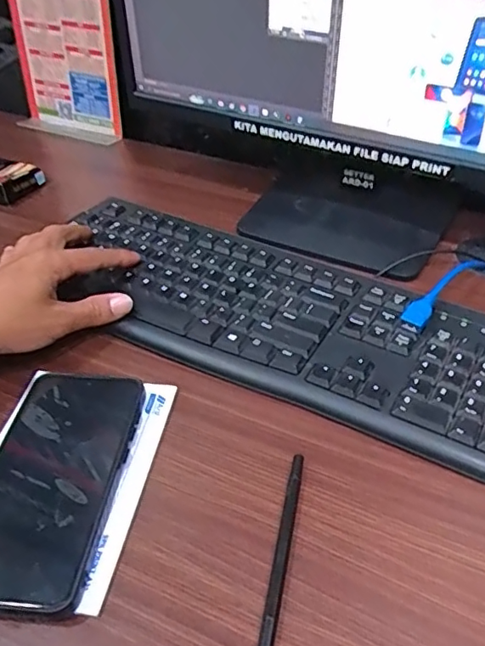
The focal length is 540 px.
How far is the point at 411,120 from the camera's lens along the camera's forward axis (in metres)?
0.475

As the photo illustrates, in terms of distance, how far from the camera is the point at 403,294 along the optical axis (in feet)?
1.462

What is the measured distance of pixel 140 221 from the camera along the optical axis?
548 mm

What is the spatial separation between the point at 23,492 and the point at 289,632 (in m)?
0.173

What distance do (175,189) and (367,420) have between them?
40.6 cm

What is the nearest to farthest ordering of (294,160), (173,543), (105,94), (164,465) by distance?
(173,543) → (164,465) → (294,160) → (105,94)

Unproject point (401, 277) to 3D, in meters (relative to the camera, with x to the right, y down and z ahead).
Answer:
(0.145, -0.041, 0.495)

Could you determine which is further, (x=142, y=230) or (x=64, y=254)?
(x=142, y=230)

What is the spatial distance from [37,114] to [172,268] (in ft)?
1.542

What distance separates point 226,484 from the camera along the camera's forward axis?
0.340 meters

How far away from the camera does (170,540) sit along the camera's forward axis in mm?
312

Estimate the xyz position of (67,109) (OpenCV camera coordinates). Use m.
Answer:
(-0.237, -0.290, 0.780)

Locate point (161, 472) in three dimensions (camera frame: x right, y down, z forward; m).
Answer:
(-0.052, 0.097, 0.348)

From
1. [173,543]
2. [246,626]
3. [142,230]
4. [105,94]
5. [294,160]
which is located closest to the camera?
[246,626]

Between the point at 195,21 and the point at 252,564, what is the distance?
2.113ft

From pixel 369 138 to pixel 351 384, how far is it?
244 mm

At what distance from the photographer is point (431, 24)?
0.427 meters

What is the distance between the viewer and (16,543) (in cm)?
30.1

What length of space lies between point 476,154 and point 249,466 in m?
0.324

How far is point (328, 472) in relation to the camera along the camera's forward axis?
34.4 cm

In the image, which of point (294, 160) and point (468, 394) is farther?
point (294, 160)

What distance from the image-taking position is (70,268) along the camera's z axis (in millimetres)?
443

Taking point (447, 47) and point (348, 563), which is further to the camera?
point (447, 47)
